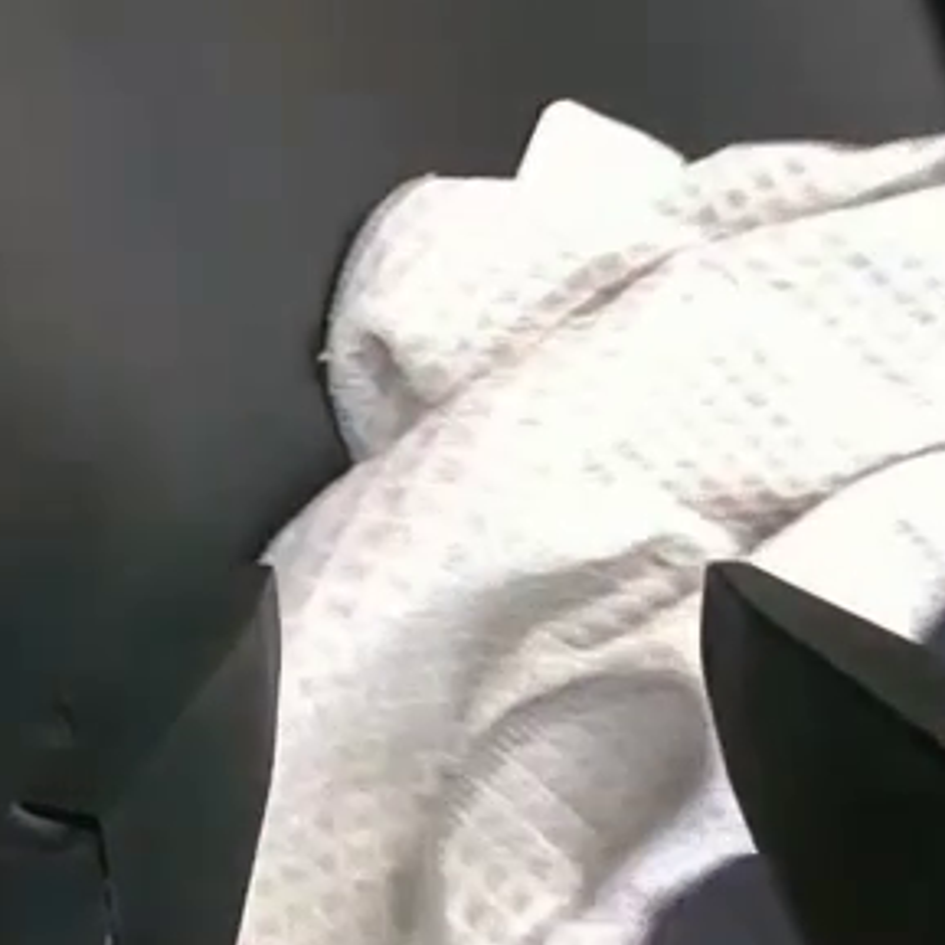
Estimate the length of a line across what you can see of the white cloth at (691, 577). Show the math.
Actual size ≈ 14.6 cm
Edges: (669, 897), (721, 153)
Size in pixels = √((721 − 669)² + (897 − 153)²) = 746 px
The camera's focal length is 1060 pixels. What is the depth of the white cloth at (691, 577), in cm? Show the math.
Distance from the camera = focal length × actual size ÷ size in pixels = 1060 × 14.6 ÷ 746 = 20.7 cm
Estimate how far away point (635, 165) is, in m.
0.231
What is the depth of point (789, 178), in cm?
21.9
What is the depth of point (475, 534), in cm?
17.8
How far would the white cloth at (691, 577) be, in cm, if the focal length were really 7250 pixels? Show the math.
Distance from the camera = focal length × actual size ÷ size in pixels = 7250 × 14.6 ÷ 746 = 141.9 cm
